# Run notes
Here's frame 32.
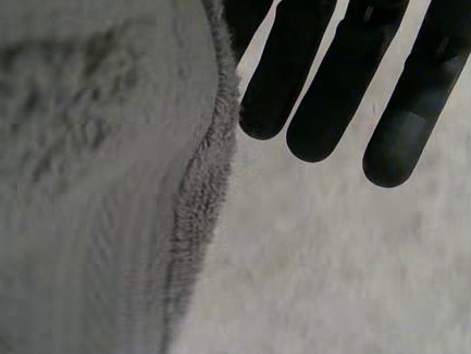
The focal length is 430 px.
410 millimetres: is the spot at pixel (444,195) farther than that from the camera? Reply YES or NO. YES
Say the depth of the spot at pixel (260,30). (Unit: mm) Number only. 675
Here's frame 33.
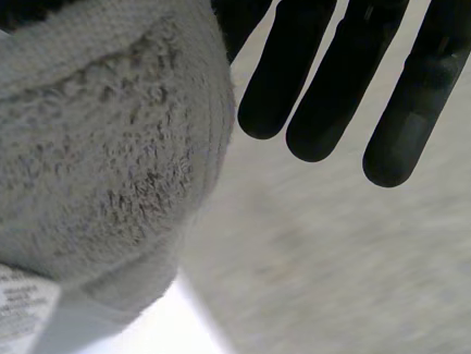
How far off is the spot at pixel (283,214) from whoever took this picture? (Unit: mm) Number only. 560
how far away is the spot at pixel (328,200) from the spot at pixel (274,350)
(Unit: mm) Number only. 218
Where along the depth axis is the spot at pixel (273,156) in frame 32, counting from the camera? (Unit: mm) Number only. 635
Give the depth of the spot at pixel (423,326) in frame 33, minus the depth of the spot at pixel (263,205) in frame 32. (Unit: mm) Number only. -95
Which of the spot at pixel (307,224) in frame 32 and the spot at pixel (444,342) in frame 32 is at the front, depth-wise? spot at pixel (444,342) in frame 32
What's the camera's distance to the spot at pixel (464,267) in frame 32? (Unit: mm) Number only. 517
